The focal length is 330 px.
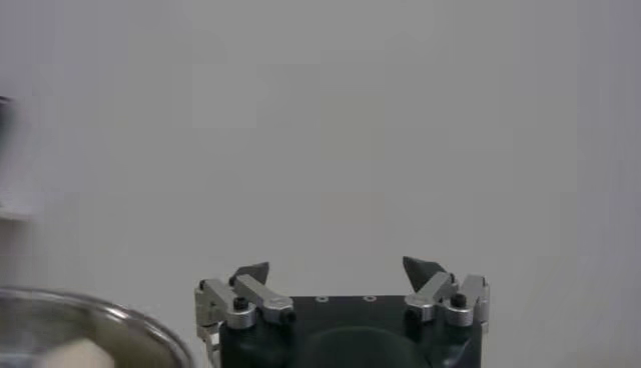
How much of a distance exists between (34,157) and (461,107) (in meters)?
1.01

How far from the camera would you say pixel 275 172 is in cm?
62.5

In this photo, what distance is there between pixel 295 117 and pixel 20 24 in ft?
3.16

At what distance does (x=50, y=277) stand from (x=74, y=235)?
0.11 m

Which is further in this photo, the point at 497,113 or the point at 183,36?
the point at 183,36

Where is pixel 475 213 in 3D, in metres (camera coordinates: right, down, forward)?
(0.230, 0.035, 0.498)

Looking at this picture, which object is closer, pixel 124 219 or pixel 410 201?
pixel 410 201

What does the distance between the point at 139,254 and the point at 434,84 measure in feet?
2.16

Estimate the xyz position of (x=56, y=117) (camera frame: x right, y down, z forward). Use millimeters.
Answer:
(-695, -190, 851)

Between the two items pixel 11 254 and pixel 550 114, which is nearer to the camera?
pixel 550 114

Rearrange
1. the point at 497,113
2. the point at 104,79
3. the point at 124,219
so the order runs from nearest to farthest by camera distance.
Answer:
the point at 497,113, the point at 124,219, the point at 104,79

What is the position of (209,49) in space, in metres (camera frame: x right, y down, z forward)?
(-0.259, -0.322, 0.750)

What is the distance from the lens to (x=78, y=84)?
2.819ft

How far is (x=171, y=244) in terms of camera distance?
658 millimetres

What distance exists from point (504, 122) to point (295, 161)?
354mm

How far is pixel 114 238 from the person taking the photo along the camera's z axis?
2.311 ft

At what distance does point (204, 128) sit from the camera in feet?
2.31

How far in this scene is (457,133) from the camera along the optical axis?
0.53m

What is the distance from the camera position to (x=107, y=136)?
2.567 feet

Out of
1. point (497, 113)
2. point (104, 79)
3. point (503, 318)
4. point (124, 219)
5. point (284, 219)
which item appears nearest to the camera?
point (503, 318)

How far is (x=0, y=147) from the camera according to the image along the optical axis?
0.88 meters

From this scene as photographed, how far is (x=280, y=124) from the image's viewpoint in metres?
0.65

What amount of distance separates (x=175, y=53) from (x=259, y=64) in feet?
0.79
